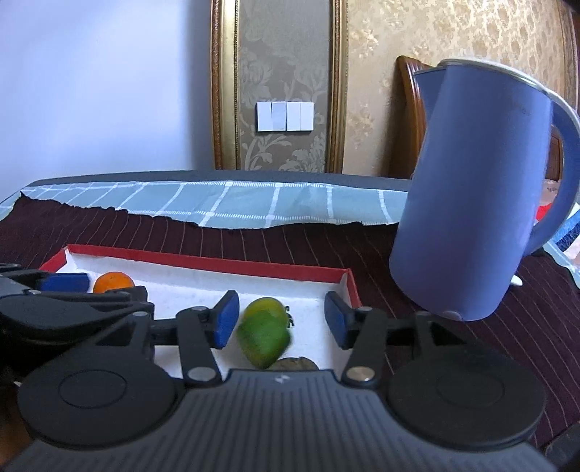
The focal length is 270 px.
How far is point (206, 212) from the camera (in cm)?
40.5
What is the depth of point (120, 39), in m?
0.602
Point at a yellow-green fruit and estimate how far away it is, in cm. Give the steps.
Position in the image: (266, 305)
Opposite edges: (247, 306), (287, 314)
Apparent size = √((287 − 247)² + (314 − 306)²) = 41 px
True size ≈ 3.1 cm
Depth = focal length × true size / apparent size = 270 × 3.1 / 41 = 20.4 cm
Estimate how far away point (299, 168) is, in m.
0.861
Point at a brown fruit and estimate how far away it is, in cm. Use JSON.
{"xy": [295, 364], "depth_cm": 15.0}
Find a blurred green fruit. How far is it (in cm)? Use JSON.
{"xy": [265, 336], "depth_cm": 17.1}
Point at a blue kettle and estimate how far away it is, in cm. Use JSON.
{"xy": [468, 189], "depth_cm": 18.0}
